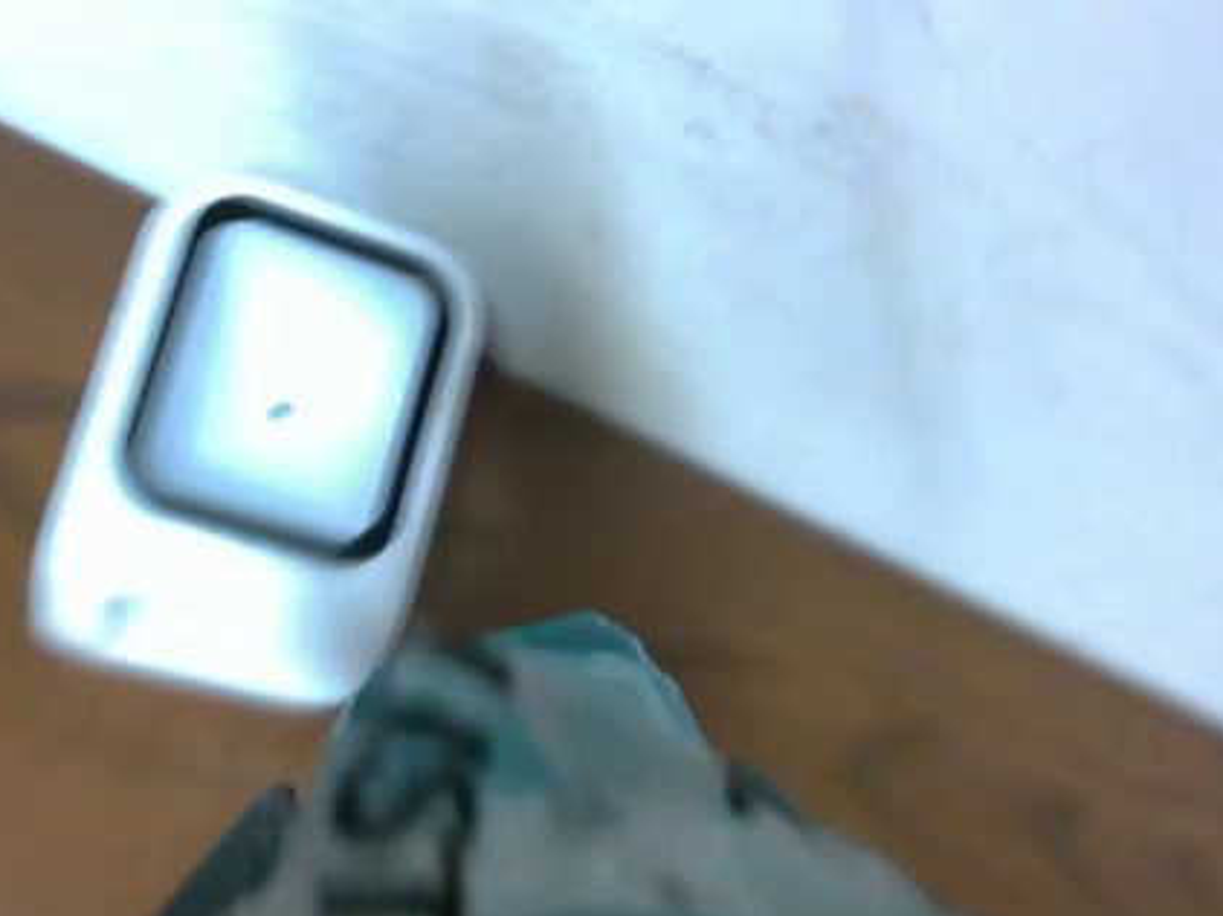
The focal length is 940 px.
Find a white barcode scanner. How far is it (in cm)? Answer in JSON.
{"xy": [250, 482], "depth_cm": 23.5}
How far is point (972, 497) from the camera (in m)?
0.349
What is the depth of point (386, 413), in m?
0.245
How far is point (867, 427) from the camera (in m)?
0.335
